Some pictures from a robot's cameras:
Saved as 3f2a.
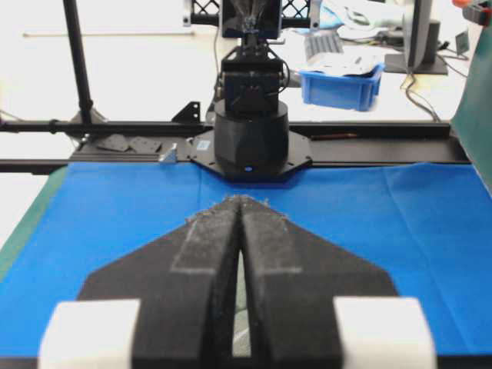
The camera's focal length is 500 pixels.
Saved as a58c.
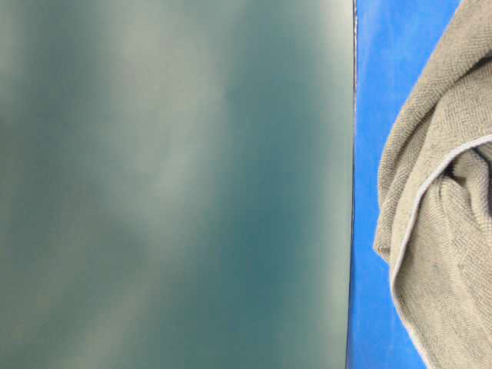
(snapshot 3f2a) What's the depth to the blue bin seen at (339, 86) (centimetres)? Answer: around 135.0 centimeters
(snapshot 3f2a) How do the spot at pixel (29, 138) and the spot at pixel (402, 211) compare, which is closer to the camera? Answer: the spot at pixel (402, 211)
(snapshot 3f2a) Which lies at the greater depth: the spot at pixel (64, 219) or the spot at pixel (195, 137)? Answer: the spot at pixel (195, 137)
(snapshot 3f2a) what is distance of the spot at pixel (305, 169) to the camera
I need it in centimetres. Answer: around 79.6 centimeters
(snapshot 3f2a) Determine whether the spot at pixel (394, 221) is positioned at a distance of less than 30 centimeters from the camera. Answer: no
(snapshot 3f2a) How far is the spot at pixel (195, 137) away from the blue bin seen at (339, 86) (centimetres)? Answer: around 62.7 centimeters
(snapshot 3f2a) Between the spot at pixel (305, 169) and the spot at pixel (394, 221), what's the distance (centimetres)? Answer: around 17.7 centimeters
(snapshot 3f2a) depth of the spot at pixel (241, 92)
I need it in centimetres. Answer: around 74.6 centimeters
